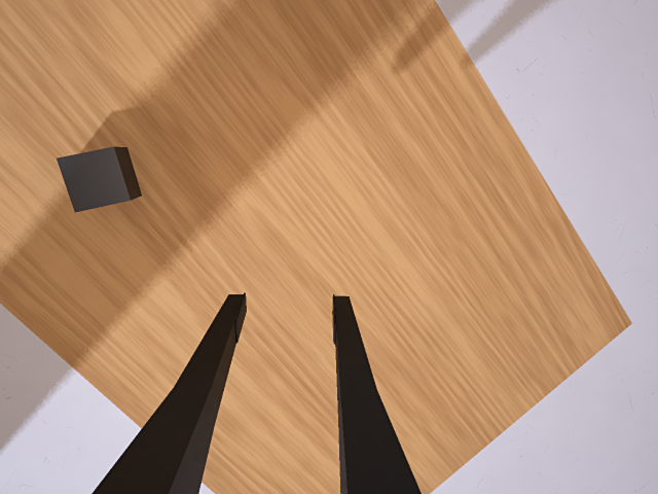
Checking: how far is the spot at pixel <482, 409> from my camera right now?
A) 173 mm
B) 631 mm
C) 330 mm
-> C)
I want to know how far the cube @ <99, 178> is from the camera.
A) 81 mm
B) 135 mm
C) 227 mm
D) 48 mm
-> C)
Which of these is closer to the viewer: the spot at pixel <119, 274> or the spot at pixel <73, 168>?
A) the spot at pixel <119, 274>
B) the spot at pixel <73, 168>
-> B)
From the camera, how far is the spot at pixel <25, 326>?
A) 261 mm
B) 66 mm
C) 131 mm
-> A)
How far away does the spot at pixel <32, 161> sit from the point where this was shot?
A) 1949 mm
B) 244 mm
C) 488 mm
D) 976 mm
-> B)
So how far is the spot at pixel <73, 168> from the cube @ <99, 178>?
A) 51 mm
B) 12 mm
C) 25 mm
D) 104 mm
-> B)
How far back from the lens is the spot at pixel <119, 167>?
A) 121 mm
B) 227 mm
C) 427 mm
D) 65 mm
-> B)
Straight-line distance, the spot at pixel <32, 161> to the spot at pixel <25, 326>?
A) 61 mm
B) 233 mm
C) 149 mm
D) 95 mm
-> D)
